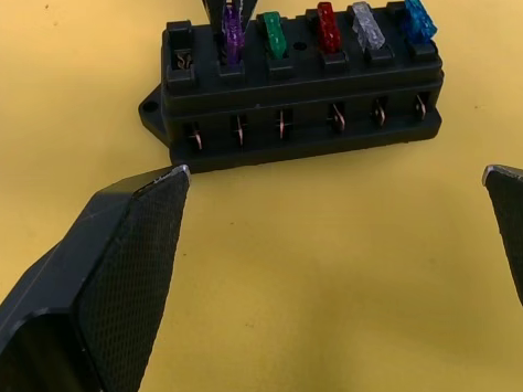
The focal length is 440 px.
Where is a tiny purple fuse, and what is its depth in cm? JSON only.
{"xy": [233, 32], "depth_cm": 13.7}
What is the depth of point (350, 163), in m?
0.158
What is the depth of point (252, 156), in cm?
14.5
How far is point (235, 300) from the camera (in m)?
0.123
